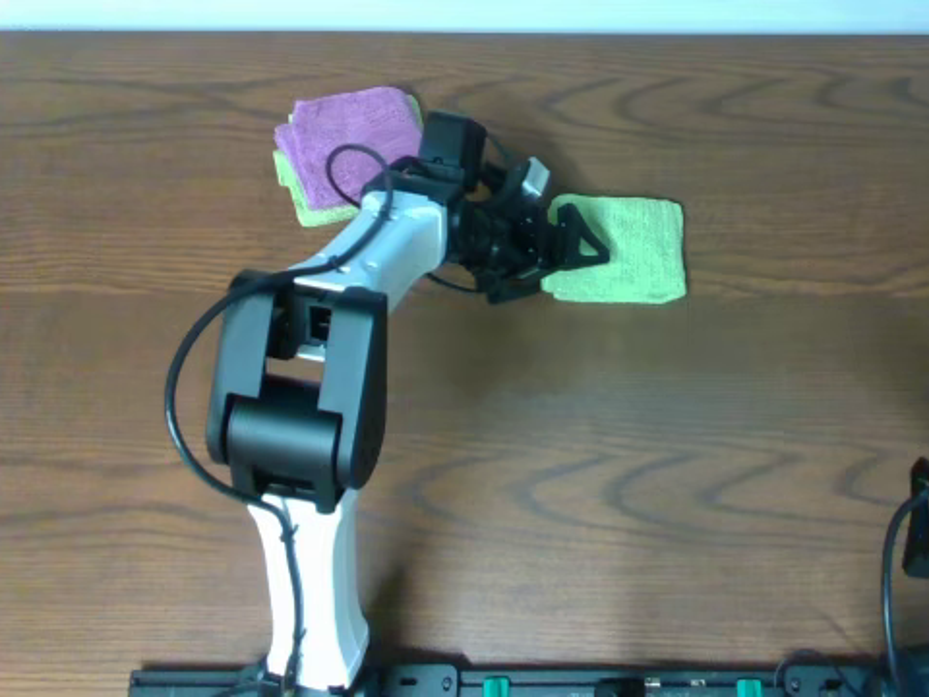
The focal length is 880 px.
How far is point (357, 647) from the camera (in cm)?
68.1
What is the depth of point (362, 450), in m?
0.548
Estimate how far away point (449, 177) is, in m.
0.779
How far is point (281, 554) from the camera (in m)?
0.588
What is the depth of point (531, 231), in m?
0.851
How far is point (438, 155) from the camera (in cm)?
78.0
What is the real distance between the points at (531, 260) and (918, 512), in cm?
42.8
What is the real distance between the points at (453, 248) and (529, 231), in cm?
12.4
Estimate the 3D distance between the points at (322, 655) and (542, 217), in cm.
43.1
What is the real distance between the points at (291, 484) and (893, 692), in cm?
48.2
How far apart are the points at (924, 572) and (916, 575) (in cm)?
0.5
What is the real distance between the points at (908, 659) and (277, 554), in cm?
48.5
